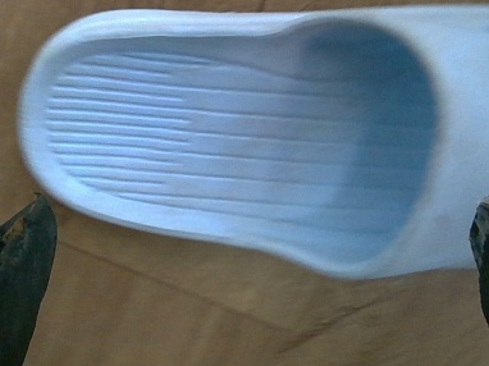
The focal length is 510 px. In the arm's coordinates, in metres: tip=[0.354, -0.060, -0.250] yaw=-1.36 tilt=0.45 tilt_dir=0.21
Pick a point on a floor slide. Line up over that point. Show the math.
Floor slide: at (240, 133)
Going straight down, the gripper lands at: (232, 146)
Error right in the picture ≈ 0.002 m
Error up in the picture ≈ 0.005 m
Picture right, in the arm's axes = (cos(yaw), sin(yaw)) = (cos(-1.36), sin(-1.36)) = (0.209, -0.978)
Picture up, in the arm's axes = (-sin(yaw), cos(yaw)) = (0.978, 0.209)
Move = error right · picture right + error up · picture up = 0.002 · (0.209, -0.978) + 0.005 · (0.978, 0.209) = (0.005, -0.001) m
New position = tip + move = (0.354, -0.060) + (0.005, -0.001) = (0.359, -0.061) m
Distance to move = √(0.005² + (-0.001)²) = 0.005 m
Lined up to begin with (within 0.02 m)? 0.005 < 0.02, so yes
